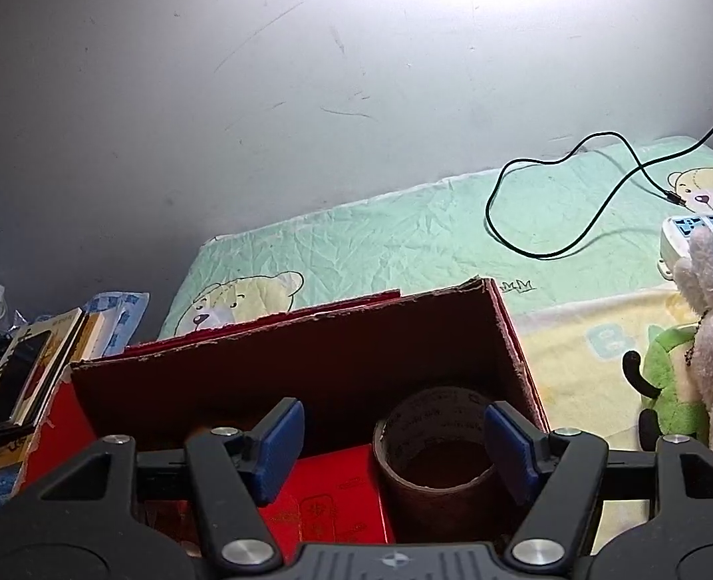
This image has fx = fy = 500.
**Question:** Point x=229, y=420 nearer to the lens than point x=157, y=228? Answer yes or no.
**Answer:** Yes

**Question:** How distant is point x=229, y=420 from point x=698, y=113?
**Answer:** 73.4 centimeters

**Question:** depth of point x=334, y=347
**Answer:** 28.5 centimeters

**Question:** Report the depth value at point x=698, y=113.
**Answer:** 57.7 centimeters

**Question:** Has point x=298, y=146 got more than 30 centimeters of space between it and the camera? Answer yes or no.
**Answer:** Yes

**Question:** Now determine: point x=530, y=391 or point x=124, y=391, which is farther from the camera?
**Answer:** Point x=124, y=391

